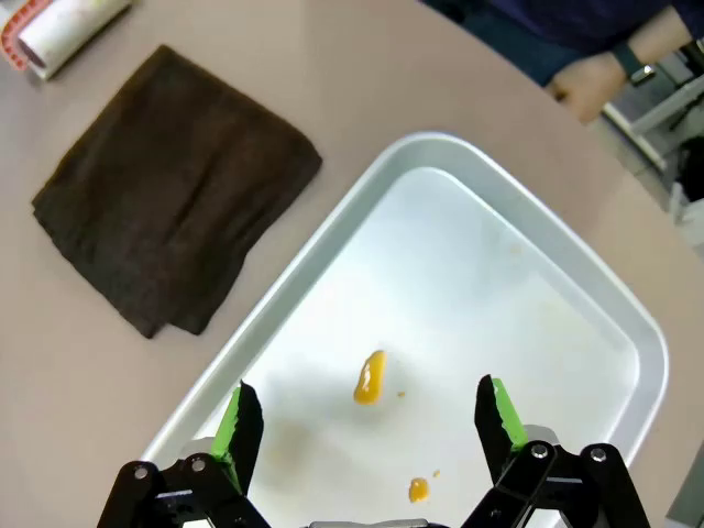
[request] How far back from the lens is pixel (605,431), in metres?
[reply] 0.266 m
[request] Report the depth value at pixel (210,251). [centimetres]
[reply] 24.4 cm
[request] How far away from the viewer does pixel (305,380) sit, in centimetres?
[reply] 24.3 cm
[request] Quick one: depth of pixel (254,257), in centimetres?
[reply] 25.7 cm
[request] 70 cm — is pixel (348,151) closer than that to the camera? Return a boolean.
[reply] True
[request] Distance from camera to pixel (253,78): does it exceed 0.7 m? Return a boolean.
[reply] False
